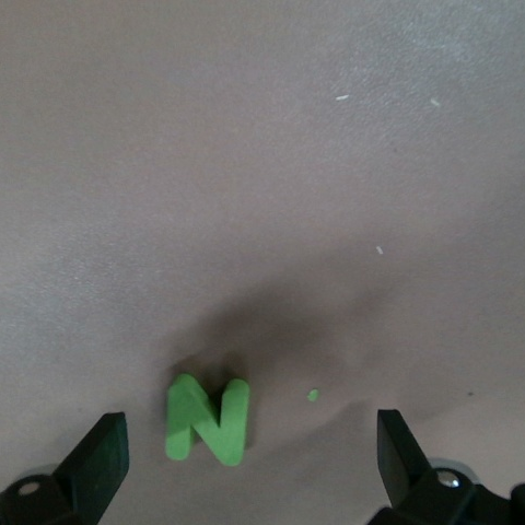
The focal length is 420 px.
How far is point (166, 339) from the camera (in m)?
0.160
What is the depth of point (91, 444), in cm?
12.4
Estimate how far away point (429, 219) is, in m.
0.147
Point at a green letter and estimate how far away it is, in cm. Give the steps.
Position in the image: (191, 409)
Edges: (168, 416), (246, 423)
Size in pixels = √((246 − 168)² + (423 − 416)²) = 78 px
Actual size ≈ 2.9 cm
Depth = focal length × actual size / size in pixels = 420 × 2.9 / 78 = 15.6 cm
